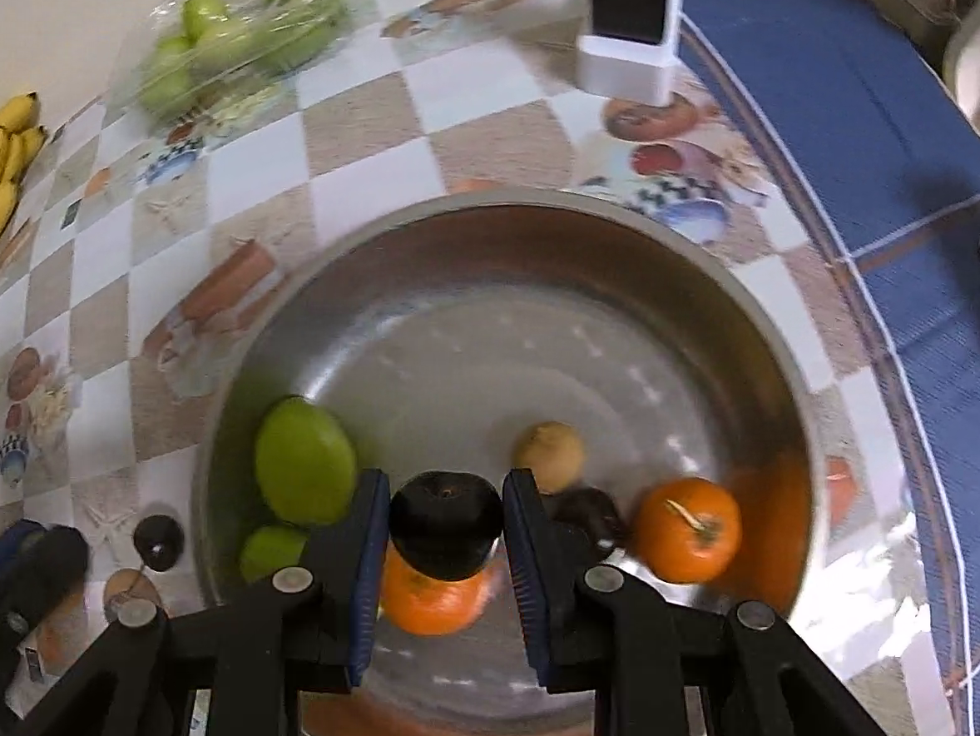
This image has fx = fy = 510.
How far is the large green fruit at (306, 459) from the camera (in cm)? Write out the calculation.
Actual size ≈ 4.7 cm
Edges: (306, 401), (306, 524)
Size in pixels = 524 - 401 = 123 px
Depth = focal length × actual size / size in pixels = 510 × 4.7 / 123 = 19.5 cm
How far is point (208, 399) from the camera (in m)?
0.236
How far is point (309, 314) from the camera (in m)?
0.207
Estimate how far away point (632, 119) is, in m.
0.225
